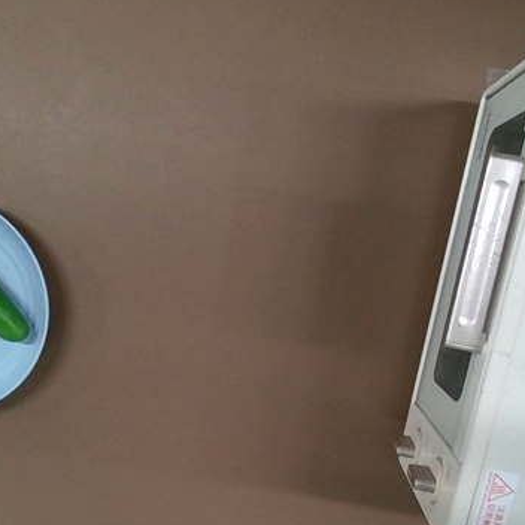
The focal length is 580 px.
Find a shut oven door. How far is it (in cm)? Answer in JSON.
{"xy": [476, 264], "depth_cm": 38.8}
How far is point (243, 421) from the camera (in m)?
0.612
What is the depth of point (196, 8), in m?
0.544
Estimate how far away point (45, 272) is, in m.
0.592
